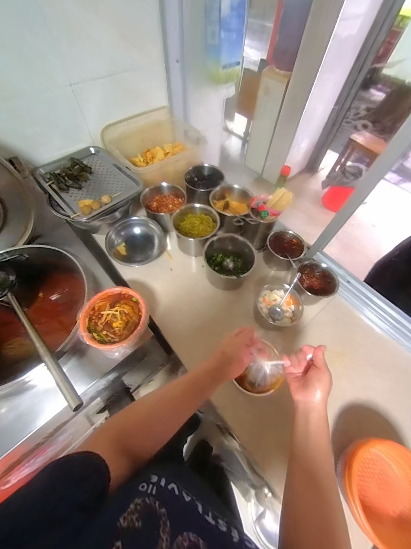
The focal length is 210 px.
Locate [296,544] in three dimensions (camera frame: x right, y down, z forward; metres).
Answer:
(0.130, 0.384, 0.299)

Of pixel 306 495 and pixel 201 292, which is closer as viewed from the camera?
pixel 306 495

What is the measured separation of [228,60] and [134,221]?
76.0 cm

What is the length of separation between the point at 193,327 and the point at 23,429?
0.509 meters

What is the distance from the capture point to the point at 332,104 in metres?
1.931

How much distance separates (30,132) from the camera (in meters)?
0.686

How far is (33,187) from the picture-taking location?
73.9 cm

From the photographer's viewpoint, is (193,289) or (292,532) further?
(193,289)

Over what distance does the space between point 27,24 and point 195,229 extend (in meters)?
0.716

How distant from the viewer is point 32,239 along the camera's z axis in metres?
0.806

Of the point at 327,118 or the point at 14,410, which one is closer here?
the point at 14,410

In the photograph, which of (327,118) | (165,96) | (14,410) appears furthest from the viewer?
(327,118)

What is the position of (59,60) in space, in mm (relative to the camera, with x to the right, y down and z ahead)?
(-439, -643, 629)

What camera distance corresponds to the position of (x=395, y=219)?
2110 mm

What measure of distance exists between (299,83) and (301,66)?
0.093 metres

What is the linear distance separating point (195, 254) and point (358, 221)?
2.178 m

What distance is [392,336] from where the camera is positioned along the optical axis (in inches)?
26.03

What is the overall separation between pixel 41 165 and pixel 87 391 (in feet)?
2.579

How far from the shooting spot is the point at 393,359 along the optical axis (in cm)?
63.5

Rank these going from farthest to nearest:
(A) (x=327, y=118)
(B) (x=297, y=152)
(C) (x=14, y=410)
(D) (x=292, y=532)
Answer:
1. (B) (x=297, y=152)
2. (A) (x=327, y=118)
3. (C) (x=14, y=410)
4. (D) (x=292, y=532)

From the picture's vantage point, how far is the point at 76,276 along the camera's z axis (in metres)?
1.009

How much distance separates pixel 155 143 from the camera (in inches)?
38.09

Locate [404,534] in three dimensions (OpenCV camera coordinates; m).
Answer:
(0.396, 0.517, 0.415)
